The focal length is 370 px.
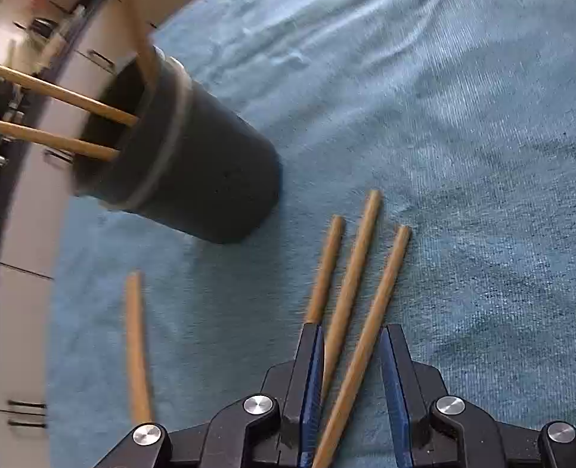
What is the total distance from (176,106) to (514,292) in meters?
0.162

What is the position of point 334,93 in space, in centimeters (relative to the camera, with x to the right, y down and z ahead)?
(2.6, -8.6, 21.3)

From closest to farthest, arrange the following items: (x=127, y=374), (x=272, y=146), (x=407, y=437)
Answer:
(x=407, y=437)
(x=272, y=146)
(x=127, y=374)

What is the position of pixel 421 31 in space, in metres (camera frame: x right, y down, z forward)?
(0.077, -0.125, 0.189)

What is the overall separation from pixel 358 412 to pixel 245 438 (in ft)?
0.317

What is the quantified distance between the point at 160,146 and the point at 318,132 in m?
0.098

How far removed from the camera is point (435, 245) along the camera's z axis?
0.492 feet

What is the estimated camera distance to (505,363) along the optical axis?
0.385 feet

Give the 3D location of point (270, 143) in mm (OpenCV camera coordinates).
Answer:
(-12, -55, 220)

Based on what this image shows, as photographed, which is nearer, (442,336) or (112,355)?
(442,336)

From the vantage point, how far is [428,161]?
163 millimetres

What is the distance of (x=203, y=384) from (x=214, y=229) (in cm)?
9.4

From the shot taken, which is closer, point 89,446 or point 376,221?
point 376,221

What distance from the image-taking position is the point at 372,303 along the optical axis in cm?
15.6

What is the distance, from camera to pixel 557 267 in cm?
11.5

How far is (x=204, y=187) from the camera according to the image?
0.582 ft

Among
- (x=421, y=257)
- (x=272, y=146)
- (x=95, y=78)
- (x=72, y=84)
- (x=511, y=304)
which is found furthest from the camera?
(x=95, y=78)

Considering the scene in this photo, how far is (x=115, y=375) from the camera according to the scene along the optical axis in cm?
26.9

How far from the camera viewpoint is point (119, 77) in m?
0.179

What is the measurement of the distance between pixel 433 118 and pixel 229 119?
0.105m

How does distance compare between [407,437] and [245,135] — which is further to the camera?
[245,135]

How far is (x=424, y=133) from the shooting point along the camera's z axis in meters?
0.169

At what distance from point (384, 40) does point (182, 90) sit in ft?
0.433
